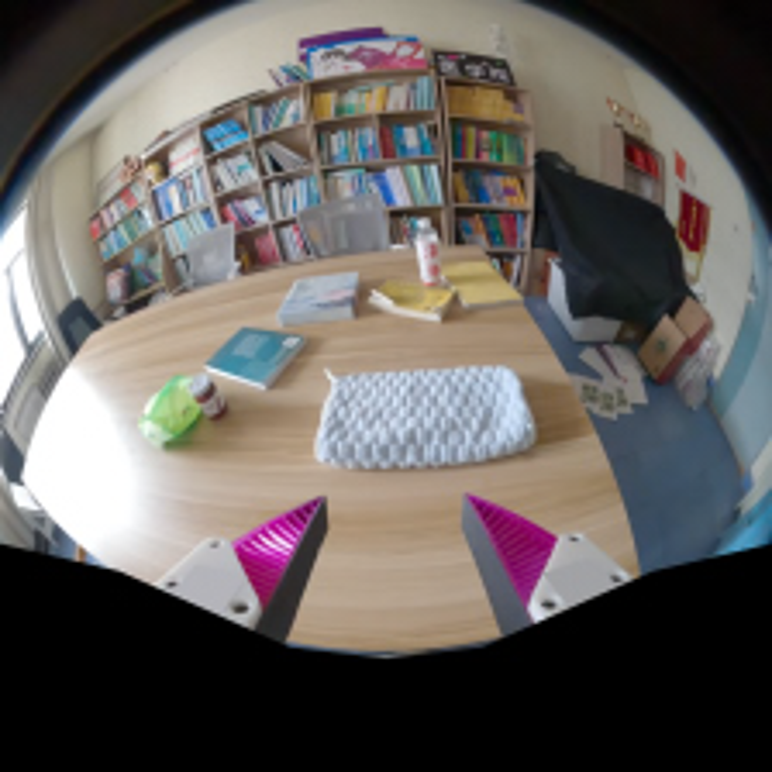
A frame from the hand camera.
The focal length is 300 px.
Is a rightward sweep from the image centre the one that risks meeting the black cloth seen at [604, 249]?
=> Yes.
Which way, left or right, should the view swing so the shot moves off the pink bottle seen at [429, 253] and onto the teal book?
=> Left.
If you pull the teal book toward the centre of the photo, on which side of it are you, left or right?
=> Right.
